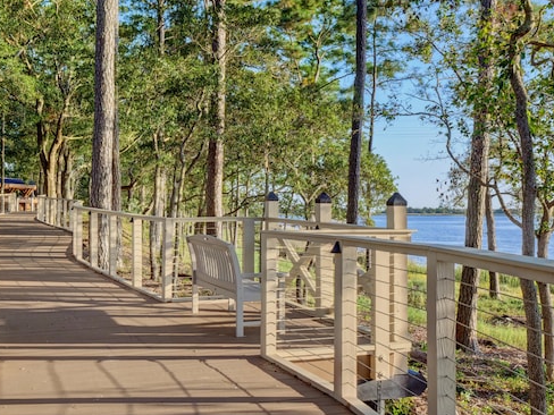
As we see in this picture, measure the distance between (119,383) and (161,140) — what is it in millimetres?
17394

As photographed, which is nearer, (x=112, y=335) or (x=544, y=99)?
(x=112, y=335)

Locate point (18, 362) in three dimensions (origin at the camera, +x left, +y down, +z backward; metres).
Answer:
(1.91, 1.15, -4.61)

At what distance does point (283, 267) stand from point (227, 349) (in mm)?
37152

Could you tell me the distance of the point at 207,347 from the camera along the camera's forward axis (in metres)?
5.17

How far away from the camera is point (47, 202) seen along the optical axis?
2486 cm

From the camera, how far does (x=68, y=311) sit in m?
6.64

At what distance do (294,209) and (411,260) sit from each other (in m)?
7.68

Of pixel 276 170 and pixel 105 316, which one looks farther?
pixel 276 170

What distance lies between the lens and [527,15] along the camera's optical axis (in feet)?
23.3

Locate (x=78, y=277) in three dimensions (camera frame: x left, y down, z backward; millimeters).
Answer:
(3057, 1078, -9612)

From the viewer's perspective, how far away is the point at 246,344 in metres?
5.32

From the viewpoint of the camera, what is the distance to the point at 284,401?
12.5ft

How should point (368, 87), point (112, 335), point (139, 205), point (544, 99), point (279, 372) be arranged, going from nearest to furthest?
point (279, 372) → point (112, 335) → point (544, 99) → point (368, 87) → point (139, 205)

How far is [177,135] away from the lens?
2037cm

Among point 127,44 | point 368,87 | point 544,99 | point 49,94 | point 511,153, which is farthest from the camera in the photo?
point 368,87

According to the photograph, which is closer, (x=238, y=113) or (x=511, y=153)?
(x=511, y=153)

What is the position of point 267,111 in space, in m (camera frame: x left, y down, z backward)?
(0.28, -2.80, -18.27)

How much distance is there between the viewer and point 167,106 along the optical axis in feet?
56.0

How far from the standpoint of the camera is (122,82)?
16.3 metres

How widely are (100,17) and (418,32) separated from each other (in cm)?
594

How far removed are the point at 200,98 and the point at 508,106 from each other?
10.6 m

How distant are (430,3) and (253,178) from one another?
66.5ft
